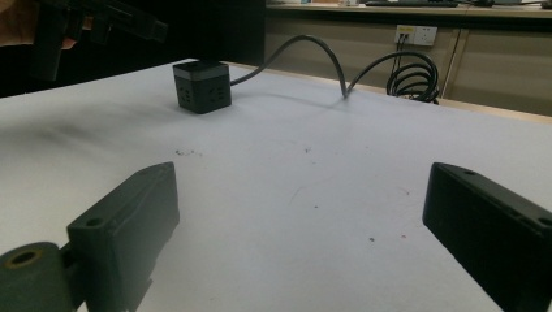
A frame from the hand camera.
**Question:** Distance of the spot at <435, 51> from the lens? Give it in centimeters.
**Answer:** Around 131.5 cm

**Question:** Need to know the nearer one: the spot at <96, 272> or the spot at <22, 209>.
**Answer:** The spot at <96, 272>

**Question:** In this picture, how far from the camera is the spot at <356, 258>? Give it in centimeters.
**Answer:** Around 17.4 cm

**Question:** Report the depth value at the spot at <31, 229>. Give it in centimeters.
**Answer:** Around 19.9 cm

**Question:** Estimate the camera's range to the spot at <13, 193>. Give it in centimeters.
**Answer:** Around 23.5 cm

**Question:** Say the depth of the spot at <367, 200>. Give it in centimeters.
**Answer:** Around 22.1 cm

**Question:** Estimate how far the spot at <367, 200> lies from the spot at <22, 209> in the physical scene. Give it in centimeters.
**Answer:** Around 26.7 cm

